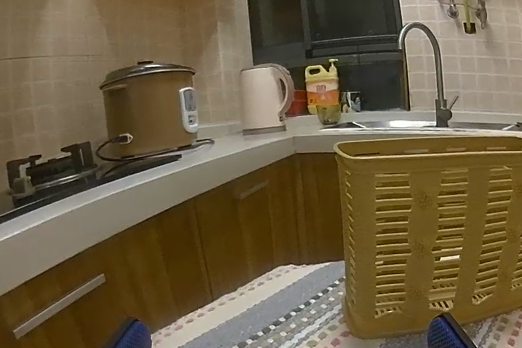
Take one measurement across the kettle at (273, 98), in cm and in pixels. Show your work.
Actual size ≈ 17.7 cm
Edge pixels: (241, 98), (292, 98)
Size in the image = 292 - 241 = 51 px
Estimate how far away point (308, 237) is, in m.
1.02
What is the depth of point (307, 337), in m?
0.28
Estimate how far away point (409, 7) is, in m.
1.17
